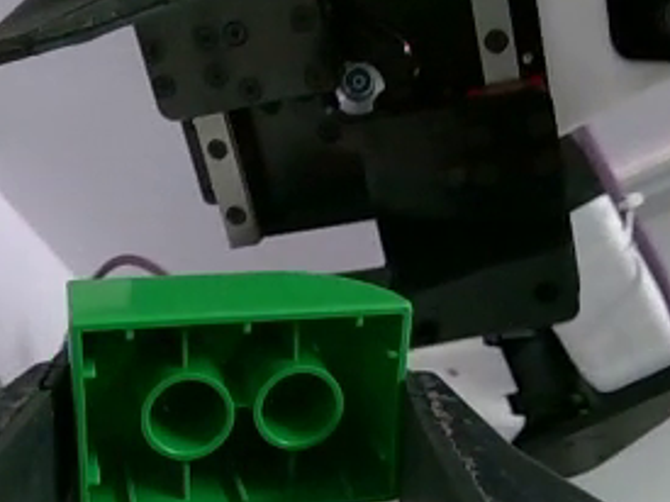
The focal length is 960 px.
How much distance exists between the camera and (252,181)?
0.28 m

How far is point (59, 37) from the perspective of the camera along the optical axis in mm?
177

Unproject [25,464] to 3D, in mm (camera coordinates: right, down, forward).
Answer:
(-37, 26, 113)

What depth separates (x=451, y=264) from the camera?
252 mm

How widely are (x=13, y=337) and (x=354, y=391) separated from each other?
580 mm

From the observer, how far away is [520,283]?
248 millimetres

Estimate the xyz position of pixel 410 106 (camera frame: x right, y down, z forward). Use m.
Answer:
(0.019, -0.038, 0.254)

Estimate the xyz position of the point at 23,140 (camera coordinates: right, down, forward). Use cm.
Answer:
(-23.9, -8.5, 71.9)

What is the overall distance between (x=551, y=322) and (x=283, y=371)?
5.49 inches

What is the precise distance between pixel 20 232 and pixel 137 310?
26.08 inches

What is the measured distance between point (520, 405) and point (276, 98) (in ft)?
1.00

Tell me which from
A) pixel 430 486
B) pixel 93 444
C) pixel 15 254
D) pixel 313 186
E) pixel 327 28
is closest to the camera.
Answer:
pixel 430 486

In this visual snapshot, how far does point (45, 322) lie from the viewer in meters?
0.73

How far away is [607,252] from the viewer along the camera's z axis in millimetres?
428

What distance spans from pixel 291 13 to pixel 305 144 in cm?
4.2

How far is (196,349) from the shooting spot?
0.439 ft

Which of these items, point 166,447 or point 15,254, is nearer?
point 166,447

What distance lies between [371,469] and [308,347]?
2.1 cm

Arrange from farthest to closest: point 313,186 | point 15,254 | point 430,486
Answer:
point 15,254
point 313,186
point 430,486

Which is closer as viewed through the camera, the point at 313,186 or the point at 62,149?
the point at 313,186

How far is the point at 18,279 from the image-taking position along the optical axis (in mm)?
713

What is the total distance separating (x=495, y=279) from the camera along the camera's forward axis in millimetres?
247

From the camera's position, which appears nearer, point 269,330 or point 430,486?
point 430,486
